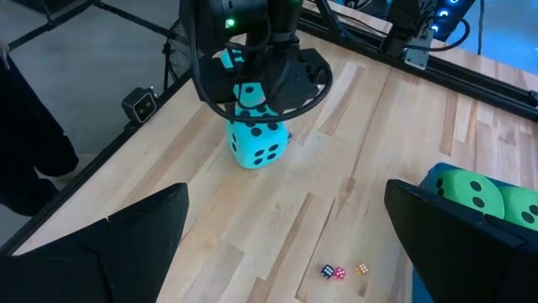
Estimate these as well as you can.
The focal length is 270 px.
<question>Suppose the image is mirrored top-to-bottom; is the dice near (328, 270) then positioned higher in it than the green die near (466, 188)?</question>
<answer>yes</answer>
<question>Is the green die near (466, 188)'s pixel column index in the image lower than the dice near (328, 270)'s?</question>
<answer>no</answer>
